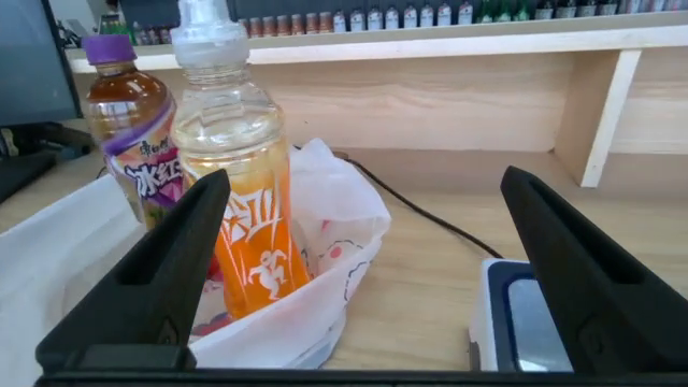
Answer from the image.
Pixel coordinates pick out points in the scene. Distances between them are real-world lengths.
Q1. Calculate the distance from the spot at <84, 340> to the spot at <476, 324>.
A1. 224 mm

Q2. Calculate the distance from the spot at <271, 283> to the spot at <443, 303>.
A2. 142 mm

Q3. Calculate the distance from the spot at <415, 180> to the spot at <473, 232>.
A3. 126 mm

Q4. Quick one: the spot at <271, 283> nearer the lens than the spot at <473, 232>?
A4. yes

